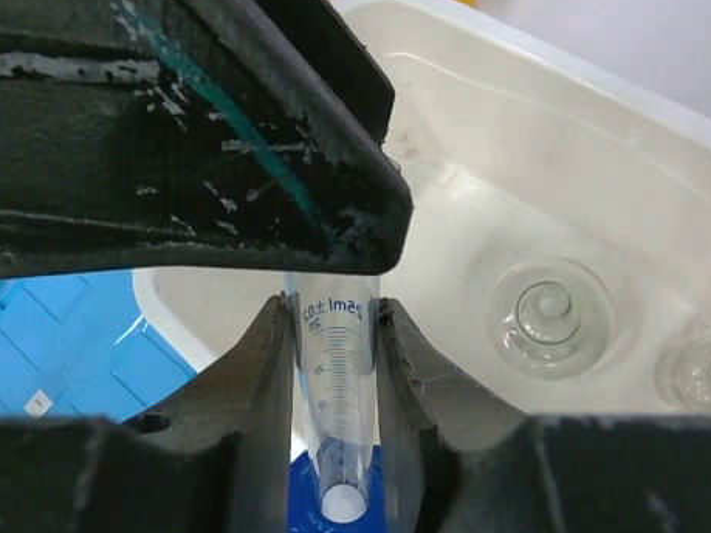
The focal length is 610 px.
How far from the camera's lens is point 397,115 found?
16.94 inches

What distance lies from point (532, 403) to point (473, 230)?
0.432ft

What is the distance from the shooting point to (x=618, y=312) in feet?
1.380

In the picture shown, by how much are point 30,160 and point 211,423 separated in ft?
0.123

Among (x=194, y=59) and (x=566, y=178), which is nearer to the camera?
(x=194, y=59)

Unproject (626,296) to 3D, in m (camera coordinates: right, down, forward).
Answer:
(0.188, 0.021, 0.421)

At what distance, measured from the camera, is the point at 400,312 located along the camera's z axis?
13.3 cm

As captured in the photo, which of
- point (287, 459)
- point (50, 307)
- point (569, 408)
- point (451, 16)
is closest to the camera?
point (287, 459)

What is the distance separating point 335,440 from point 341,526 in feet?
0.218

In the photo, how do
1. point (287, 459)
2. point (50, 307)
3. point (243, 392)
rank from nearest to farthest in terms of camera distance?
point (243, 392) < point (287, 459) < point (50, 307)

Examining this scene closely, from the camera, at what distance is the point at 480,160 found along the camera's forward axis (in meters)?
0.446

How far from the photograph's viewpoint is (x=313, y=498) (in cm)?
21.6

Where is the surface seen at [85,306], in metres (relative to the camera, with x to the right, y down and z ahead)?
(-0.236, 0.034, 0.525)

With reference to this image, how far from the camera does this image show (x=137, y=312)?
20.13 inches

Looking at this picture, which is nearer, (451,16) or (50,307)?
(451,16)

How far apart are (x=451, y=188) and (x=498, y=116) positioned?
11.0cm

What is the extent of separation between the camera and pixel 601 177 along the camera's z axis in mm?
349

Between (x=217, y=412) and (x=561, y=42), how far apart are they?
1.596 ft

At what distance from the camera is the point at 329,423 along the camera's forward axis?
152mm

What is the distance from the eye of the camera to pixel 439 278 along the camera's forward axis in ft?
1.500

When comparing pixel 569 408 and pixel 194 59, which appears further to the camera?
pixel 569 408

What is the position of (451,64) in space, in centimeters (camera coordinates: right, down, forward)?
(5.6, -11.8, 34.8)

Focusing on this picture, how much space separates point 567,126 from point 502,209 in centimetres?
13.6
